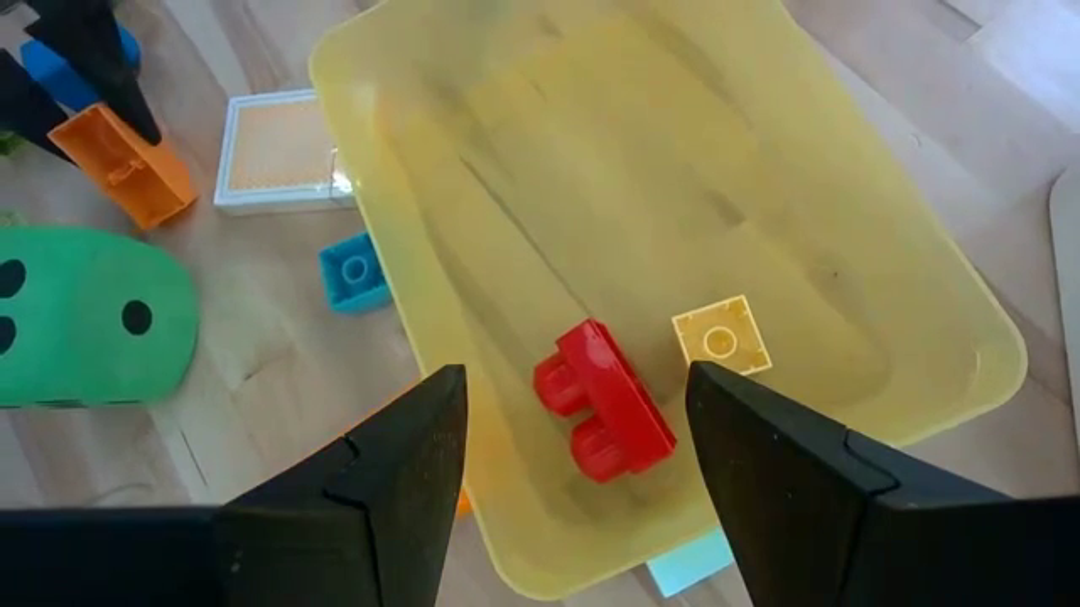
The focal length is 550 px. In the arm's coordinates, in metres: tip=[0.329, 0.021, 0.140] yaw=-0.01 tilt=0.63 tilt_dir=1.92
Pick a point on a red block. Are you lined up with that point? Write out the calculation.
Red block: at (625, 439)
Going straight down, the gripper lands at: (635, 412)
Gap right in the image ≈ -0.005 m
Gap up in the image ≈ -0.010 m
Image right, in the arm's axes = (cos(yaw), sin(yaw)) = (cos(-0.01), sin(-0.01)) = (1.000, -0.010)
Image up, in the arm's axes = (-sin(yaw), cos(yaw)) = (0.010, 1.000)
Move = gap right * image right + gap up * image up = -0.005 * (1.000, -0.010) + (-0.010) * (0.010, 1.000) = (-0.005, -0.010) m
New position = tip + move = (0.329, 0.021) + (-0.005, -0.010) = (0.324, 0.011) m
Length of the move = sqrt((-0.005)^2 + (-0.010)^2) = 0.011 m
Lined up (within 0.02 m)? 0.011 < 0.02, so yes
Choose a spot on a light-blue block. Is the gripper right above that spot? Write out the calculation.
Light-blue block: at (702, 557)
Going straight down, the gripper lands at: (635, 412)
Gap right in the image ≈ 0.023 m
Gap up in the image ≈ -0.053 m
Image right, in the arm's axes = (cos(yaw), sin(yaw)) = (cos(-0.01), sin(-0.01)) = (1.000, -0.010)
Image up, in the arm's axes = (-sin(yaw), cos(yaw)) = (0.010, 1.000)
Move = gap right * image right + gap up * image up = 0.023 * (1.000, -0.010) + (-0.053) * (0.010, 1.000) = (0.022, -0.053) m
New position = tip + move = (0.329, 0.021) + (0.022, -0.053) = (0.351, -0.032) m
Length of the move = sqrt(0.022^2 + (-0.053)^2) = 0.057 m
Lined up (within 0.02 m)? 0.057 >= 0.02, so no
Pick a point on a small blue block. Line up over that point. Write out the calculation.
Small blue block: at (355, 280)
Going straight down, the gripper lands at: (635, 412)
Gap right in the image ≈ -0.135 m
Gap up in the image ≈ 0.066 m
Image right, in the arm's axes = (cos(yaw), sin(yaw)) = (cos(-0.01), sin(-0.01)) = (1.000, -0.010)
Image up, in the arm's axes = (-sin(yaw), cos(yaw)) = (0.010, 1.000)
Move = gap right * image right + gap up * image up = -0.135 * (1.000, -0.010) + 0.066 * (0.010, 1.000) = (-0.134, 0.067) m
New position = tip + move = (0.329, 0.021) + (-0.134, 0.067) = (0.195, 0.088) m
Length of the move = sqrt((-0.134)^2 + 0.067^2) = 0.150 m
Lined up before moving (within 0.02 m)? 0.150 >= 0.02, so no
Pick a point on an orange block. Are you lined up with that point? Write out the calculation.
Orange block: at (137, 169)
Going straight down, the gripper lands at: (635, 412)
Gap right in the image ≈ -0.260 m
Gap up in the image ≈ 0.130 m
Image right, in the arm's axes = (cos(yaw), sin(yaw)) = (cos(-0.01), sin(-0.01)) = (1.000, -0.010)
Image up, in the arm's axes = (-sin(yaw), cos(yaw)) = (0.010, 1.000)
Move = gap right * image right + gap up * image up = -0.260 * (1.000, -0.010) + 0.130 * (0.010, 1.000) = (-0.259, 0.133) m
New position = tip + move = (0.329, 0.021) + (-0.259, 0.133) = (0.070, 0.154) m
Length of the move = sqrt((-0.259)^2 + 0.133^2) = 0.291 m
Lined up (within 0.02 m)? 0.291 >= 0.02, so no
